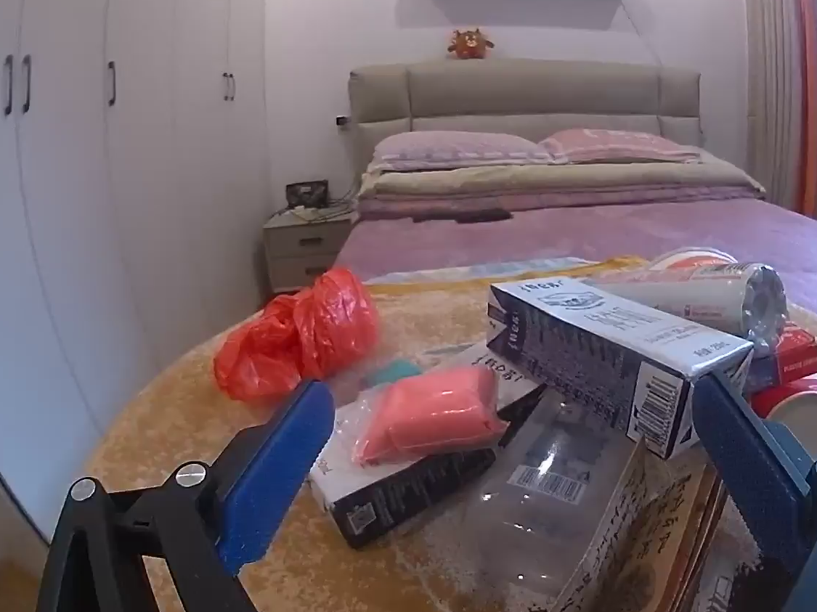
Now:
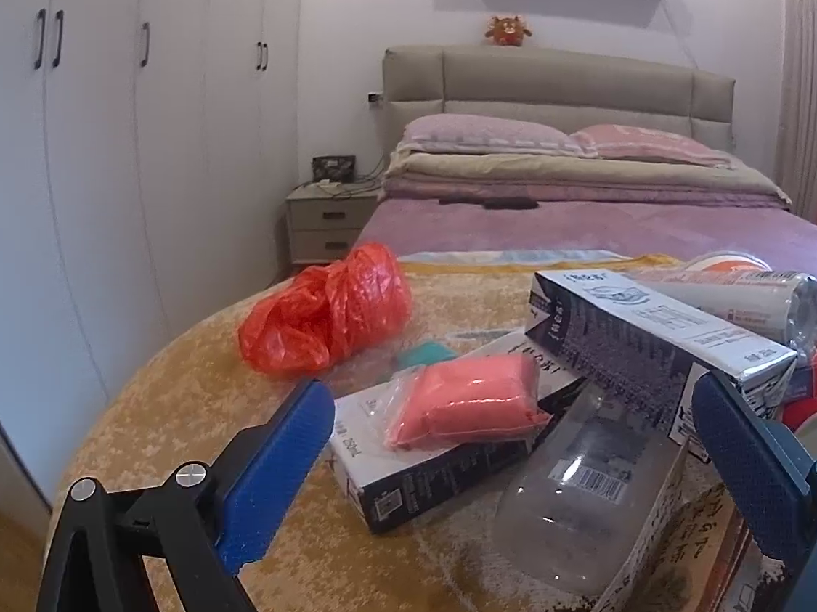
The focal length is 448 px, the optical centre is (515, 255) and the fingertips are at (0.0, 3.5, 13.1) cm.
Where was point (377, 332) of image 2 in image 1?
[347, 354]
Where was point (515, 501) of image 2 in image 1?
[483, 508]
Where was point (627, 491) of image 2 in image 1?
[586, 491]
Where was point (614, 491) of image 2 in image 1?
[573, 492]
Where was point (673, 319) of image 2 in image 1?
[626, 319]
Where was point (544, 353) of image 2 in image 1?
[506, 363]
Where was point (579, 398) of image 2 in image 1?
[540, 405]
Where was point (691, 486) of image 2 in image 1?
[661, 483]
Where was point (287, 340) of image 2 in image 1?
[261, 368]
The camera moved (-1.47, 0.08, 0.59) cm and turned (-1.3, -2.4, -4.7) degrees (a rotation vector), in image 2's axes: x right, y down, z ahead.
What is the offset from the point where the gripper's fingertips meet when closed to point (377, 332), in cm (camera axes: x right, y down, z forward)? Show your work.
Same point in image 1: (347, 354)
Lens distortion: too large to triangulate
Estimated depth ~ 26.3 cm
Right of the camera ~ -8.5 cm
Down from the camera ~ 4.7 cm
Offset = (right, down, depth) - fingertips = (-8.5, 4.7, 26.3) - (0.0, 3.5, 13.1) = (-8.5, 1.2, 13.2) cm
Is that point where the fingertips would close? no
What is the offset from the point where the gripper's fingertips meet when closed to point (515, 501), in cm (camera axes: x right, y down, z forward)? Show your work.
Same point in image 1: (483, 508)
Lens distortion: too large to triangulate
Estimated depth ~ 14.2 cm
Right of the camera ~ 0.0 cm
Down from the camera ~ 8.7 cm
Offset = (right, down, depth) - fingertips = (0.0, 8.7, 14.2) - (0.0, 3.5, 13.1) = (0.0, 5.2, 1.1) cm
Is that point where the fingertips would close? no
